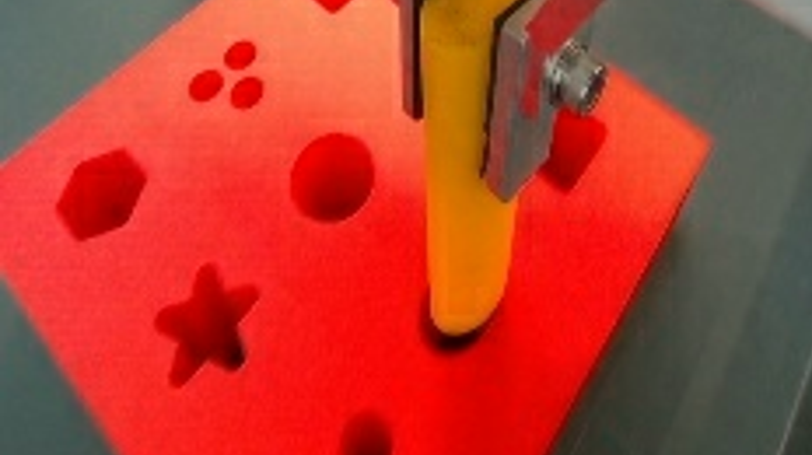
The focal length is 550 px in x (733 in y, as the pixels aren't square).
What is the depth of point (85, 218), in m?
0.236
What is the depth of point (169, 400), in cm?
18.8
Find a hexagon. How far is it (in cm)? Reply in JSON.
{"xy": [99, 194], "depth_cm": 24.1}
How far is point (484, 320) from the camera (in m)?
0.193
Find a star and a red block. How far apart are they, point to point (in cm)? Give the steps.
Star: at (204, 330), depth ≈ 21.6 cm
Red block: at (218, 246), depth ≈ 21.4 cm
Offset in the image plane ≈ 2.6 cm
Depth offset = 21.6 − 21.4 = 0.2 cm
Distance = √(offset in the image plane² + depth offset²) = √(2.6² + 0.2²) = 2.6 cm
